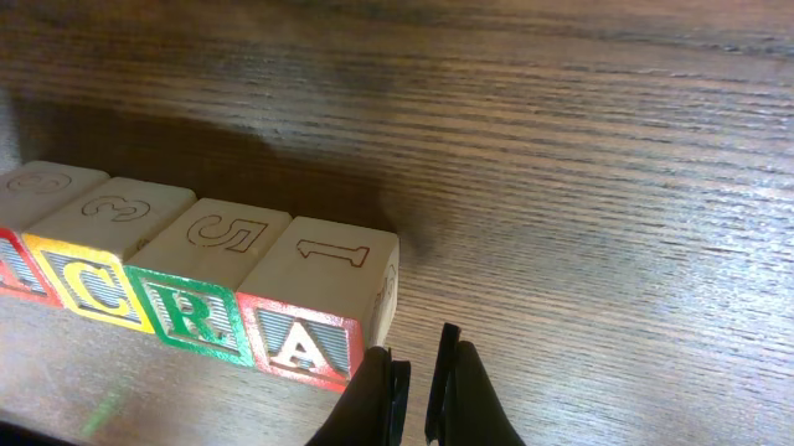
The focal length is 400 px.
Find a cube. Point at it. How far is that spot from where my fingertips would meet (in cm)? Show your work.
Where the fingertips would meet: at (392, 369), depth ≈ 9.5 cm
Cube: at (318, 290), depth ≈ 8.6 cm
Forward = object depth - fingertip depth = 8.6 - 9.5 = -0.9 cm
Right of the fingertips ≈ -1.6 cm
Down from the fingertips ≈ -2.0 cm
Total distance = sqrt(forward^2 + right^2 + down^2) = sqrt((-0.9)^2 + (-1.6)^2 + (-2.0)^2) = 2.7 cm
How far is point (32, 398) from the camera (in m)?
0.267
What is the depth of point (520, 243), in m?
0.098
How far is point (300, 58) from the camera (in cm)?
8.5
